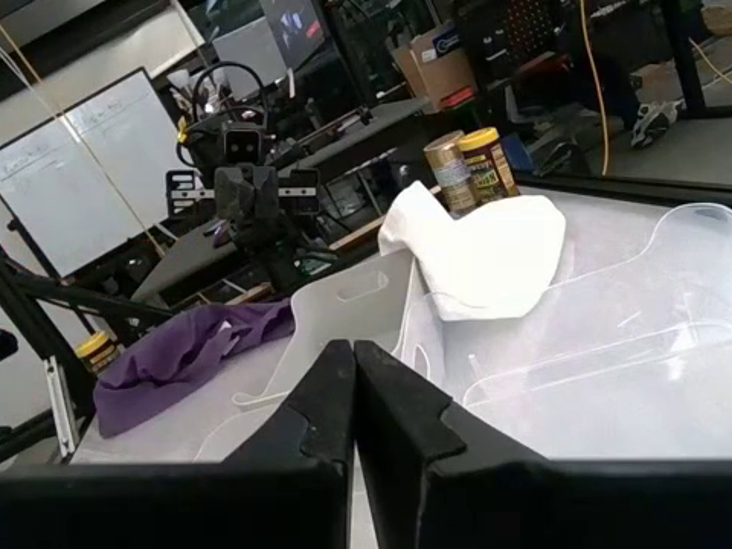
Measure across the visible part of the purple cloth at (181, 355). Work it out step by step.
True size ~ 26.5 cm
Endpoints: (97, 407), (268, 304)
Apparent size = sqrt((268 - 97)**2 + (407 - 304)**2) = 200 px
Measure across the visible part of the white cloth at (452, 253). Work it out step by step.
True size ~ 16.6 cm
Endpoints: (380, 245), (556, 266)
Apparent size = sqrt((556 - 380)**2 + (266 - 245)**2) = 177 px
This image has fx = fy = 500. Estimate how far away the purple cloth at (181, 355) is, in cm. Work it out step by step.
Depth = focal length * true size / apparent size = 500 * 26.5 / 200 = 66.2 cm
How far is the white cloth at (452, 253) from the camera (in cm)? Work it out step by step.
Depth = focal length * true size / apparent size = 500 * 16.6 / 177 = 46.9 cm
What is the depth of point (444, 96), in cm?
243.4
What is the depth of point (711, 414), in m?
0.264
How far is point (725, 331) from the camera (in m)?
0.308
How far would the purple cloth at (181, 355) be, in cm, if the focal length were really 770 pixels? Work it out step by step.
Depth = focal length * true size / apparent size = 770 * 26.5 / 200 = 102.0 cm
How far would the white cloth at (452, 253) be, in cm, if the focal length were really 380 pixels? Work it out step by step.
Depth = focal length * true size / apparent size = 380 * 16.6 / 177 = 35.6 cm
